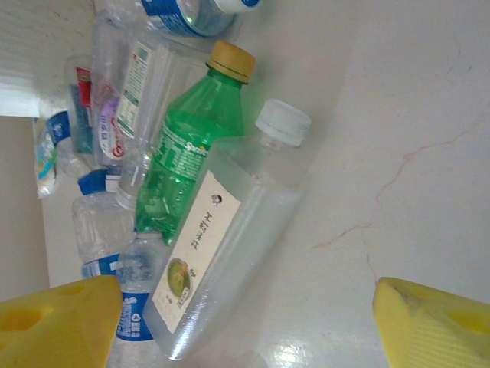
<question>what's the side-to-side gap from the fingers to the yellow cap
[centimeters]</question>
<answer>left 1.1 centimetres</answer>
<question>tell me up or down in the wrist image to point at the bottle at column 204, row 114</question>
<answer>up</answer>
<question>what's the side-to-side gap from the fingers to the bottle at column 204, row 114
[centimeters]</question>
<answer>left 2.9 centimetres</answer>
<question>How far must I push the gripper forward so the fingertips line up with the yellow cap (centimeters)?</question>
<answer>14.2 centimetres</answer>
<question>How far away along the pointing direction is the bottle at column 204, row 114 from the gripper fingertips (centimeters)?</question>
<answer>13.4 centimetres</answer>
